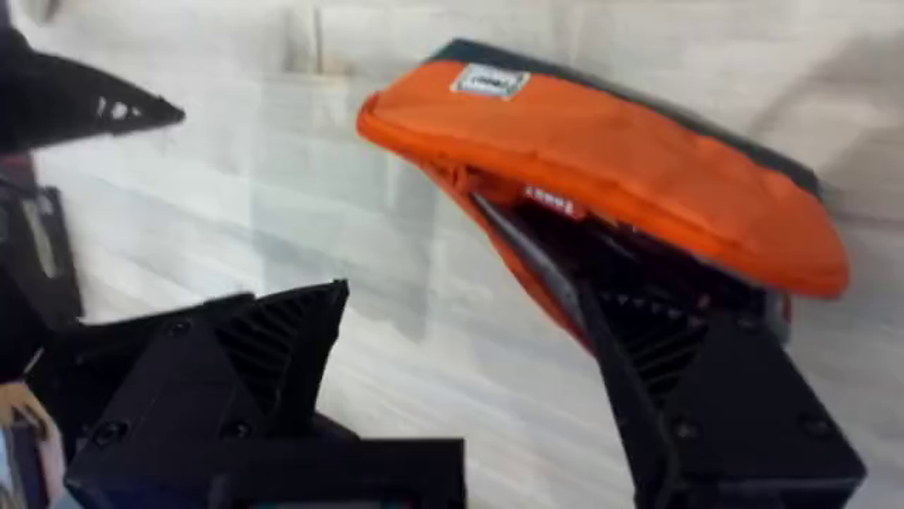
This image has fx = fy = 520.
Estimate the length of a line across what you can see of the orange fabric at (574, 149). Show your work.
Real size ≈ 21.3 cm
Endpoints: (393, 86), (840, 243)
Apparent size = √((840 - 393)² + (243 - 86)²) = 474 px
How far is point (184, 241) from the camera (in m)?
0.538
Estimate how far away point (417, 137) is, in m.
0.228
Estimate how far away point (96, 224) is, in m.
0.647
